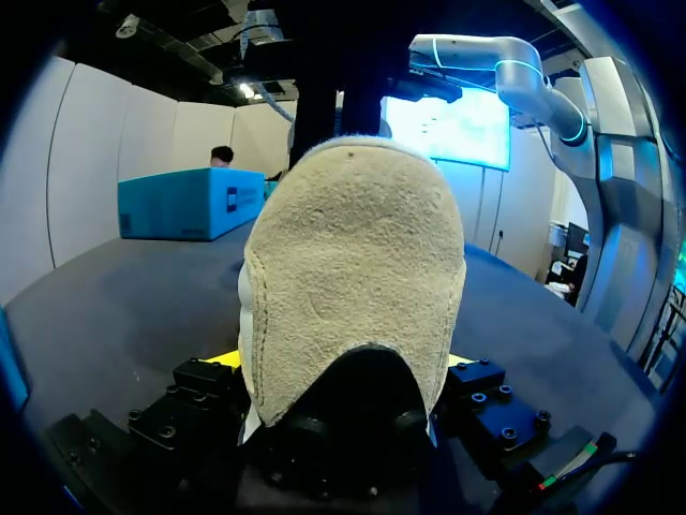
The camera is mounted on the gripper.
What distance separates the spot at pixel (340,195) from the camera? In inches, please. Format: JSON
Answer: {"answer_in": 2.2}
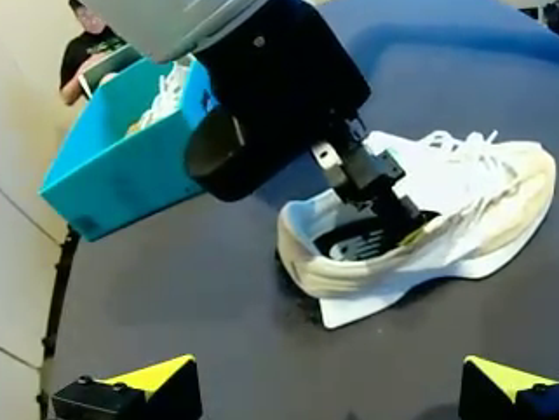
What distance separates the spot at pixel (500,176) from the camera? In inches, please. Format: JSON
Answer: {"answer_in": 10.8}
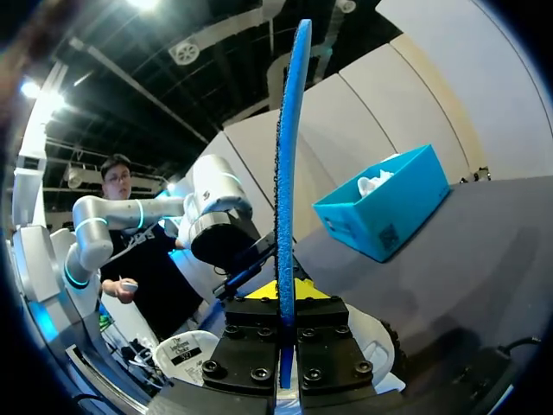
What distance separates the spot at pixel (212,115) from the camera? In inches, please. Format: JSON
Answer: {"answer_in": 179.0}
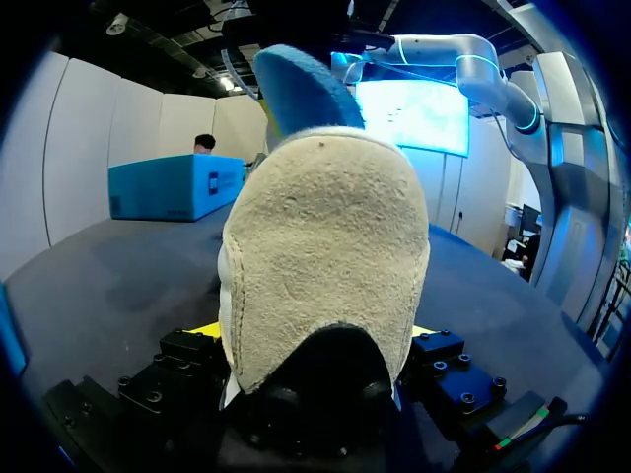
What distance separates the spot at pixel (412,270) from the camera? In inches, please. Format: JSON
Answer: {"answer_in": 2.4}
